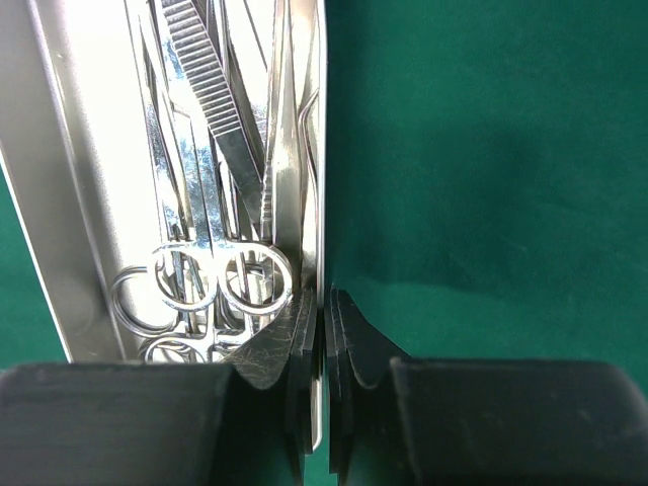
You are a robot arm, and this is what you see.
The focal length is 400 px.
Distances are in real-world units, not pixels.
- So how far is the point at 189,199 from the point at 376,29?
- 0.088 meters
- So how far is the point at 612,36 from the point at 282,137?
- 0.100 meters
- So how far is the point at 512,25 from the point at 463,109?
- 0.026 meters
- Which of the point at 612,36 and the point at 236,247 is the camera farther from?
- The point at 236,247
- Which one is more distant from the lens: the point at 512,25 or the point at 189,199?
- The point at 189,199
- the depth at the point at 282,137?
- 0.136 meters
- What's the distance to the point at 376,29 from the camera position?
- 0.123 meters
